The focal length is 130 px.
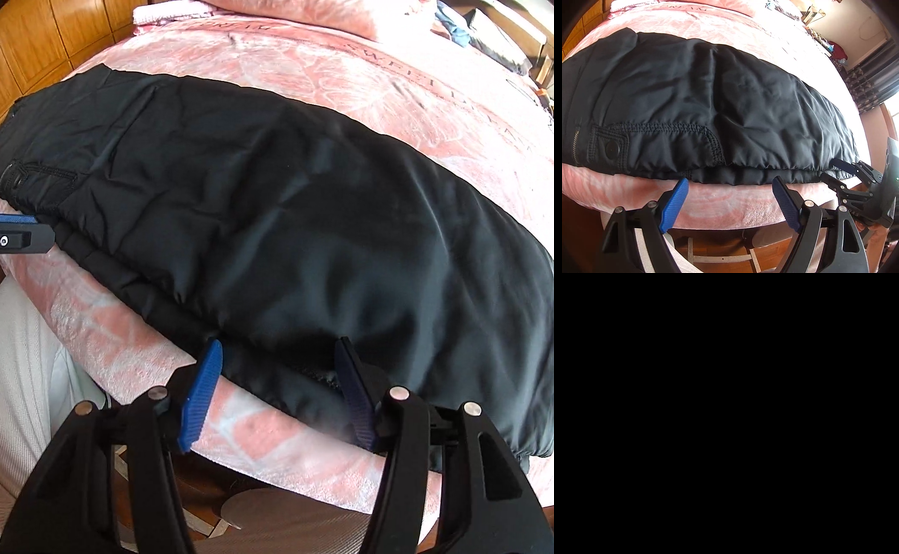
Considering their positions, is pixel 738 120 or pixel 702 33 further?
pixel 702 33

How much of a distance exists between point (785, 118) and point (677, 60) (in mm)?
170

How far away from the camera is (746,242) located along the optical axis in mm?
498

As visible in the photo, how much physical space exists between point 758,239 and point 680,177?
1.707ft

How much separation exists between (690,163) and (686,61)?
5.37 inches

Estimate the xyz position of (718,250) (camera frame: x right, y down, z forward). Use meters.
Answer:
(-0.056, 0.547, 0.482)

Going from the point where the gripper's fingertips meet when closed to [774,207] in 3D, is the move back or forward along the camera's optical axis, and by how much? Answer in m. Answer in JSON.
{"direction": "forward", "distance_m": 0.022}

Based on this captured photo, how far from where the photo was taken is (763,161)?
0.462 ft

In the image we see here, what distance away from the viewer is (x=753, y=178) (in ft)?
0.477

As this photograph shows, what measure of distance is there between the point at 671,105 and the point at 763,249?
0.895 meters

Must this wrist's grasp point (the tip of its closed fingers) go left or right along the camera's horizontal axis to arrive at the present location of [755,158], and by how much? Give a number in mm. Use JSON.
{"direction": "right", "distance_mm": 27}

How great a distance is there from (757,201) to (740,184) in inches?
1.39

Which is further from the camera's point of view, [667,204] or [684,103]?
[684,103]

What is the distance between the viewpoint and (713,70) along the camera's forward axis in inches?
6.18

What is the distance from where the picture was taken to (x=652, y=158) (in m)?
0.109

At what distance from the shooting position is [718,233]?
515 millimetres

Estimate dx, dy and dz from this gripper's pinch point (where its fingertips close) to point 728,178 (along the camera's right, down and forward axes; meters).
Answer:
(-0.002, 0.004, 0.007)

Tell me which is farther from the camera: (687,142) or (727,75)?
(727,75)

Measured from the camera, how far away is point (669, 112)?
0.401 ft

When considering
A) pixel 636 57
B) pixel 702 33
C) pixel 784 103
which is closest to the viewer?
pixel 636 57

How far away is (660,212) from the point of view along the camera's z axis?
6.3cm

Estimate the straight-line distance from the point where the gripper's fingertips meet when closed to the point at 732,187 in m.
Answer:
0.024

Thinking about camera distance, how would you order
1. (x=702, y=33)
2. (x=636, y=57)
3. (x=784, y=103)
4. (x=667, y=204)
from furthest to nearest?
(x=702, y=33) → (x=784, y=103) → (x=636, y=57) → (x=667, y=204)

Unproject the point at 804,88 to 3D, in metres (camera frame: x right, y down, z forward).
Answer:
(0.146, -0.108, 0.208)

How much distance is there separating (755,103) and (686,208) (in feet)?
0.501

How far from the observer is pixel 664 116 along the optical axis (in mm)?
120

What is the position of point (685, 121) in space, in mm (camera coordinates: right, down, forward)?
(-47, -22, 129)
